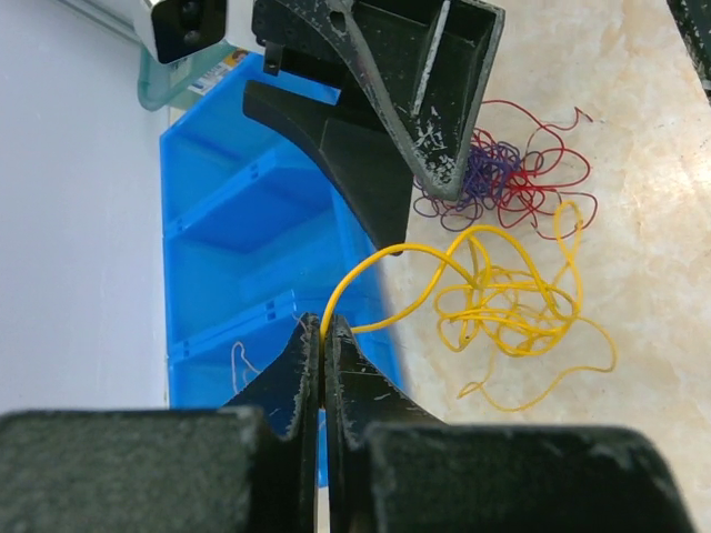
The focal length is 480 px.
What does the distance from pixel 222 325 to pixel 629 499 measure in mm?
472

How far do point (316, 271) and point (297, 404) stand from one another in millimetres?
485

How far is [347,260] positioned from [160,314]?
1.457 feet

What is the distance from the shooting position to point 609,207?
38.9cm

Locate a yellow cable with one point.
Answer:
[349, 277]

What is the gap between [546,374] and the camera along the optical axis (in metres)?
0.394

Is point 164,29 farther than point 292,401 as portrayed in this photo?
Yes

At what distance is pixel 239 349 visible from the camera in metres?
0.499

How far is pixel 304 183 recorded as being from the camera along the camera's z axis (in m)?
0.512

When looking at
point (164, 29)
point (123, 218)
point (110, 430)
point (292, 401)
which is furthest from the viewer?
point (123, 218)

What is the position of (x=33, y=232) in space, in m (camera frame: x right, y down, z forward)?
(-0.457, -0.048, 0.649)

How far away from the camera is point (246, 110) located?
0.866ft

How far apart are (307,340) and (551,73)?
416 mm

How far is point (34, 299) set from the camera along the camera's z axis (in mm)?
627

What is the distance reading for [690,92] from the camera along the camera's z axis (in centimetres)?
37.1

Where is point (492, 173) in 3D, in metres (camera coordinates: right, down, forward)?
(0.124, -0.085, 0.447)

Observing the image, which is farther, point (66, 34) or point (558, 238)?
point (66, 34)

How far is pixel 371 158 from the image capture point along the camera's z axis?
25.4 cm
